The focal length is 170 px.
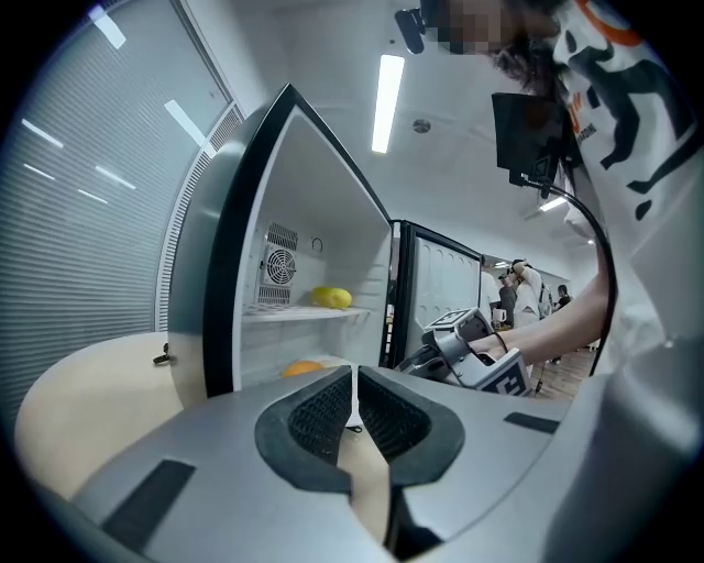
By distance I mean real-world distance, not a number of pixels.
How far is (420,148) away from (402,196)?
2.908 ft

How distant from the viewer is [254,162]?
0.10 meters

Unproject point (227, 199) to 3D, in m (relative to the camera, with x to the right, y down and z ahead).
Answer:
(-0.088, -0.058, 0.092)

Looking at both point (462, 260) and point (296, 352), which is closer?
point (296, 352)

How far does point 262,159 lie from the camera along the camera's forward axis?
108 millimetres

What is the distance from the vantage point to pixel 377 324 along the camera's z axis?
419 millimetres

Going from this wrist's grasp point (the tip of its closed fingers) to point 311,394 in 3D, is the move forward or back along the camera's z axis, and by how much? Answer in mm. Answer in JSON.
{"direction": "back", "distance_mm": 39}

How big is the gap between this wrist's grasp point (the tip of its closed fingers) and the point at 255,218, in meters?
0.13

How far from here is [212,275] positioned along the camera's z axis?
0.294ft

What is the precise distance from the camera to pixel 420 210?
2694mm

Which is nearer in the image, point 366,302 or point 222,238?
point 222,238

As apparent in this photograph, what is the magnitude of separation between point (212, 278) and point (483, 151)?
3.54 meters

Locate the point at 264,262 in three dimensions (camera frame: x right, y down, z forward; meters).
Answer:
(-0.188, -0.043, 0.326)

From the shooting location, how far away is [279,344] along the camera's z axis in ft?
1.22

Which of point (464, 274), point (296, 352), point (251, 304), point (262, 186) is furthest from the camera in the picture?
point (464, 274)

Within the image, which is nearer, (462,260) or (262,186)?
(262,186)

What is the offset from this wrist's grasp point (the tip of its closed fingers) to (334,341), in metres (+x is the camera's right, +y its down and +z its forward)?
(-0.061, 0.117, 0.354)

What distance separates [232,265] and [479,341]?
0.26m

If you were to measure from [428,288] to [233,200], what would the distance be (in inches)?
18.29

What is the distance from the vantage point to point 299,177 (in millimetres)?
237

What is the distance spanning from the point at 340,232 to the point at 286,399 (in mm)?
444

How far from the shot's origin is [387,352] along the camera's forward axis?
16.08 inches

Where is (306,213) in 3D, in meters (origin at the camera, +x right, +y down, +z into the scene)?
(-0.109, -0.160, 0.363)

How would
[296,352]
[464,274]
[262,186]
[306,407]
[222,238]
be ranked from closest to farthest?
[306,407] < [222,238] < [262,186] < [296,352] < [464,274]

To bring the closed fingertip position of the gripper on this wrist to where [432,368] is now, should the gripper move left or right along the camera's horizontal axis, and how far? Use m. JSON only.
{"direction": "right", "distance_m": 0.090}

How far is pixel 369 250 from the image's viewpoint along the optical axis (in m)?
0.45

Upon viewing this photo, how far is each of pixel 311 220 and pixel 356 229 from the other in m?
0.12
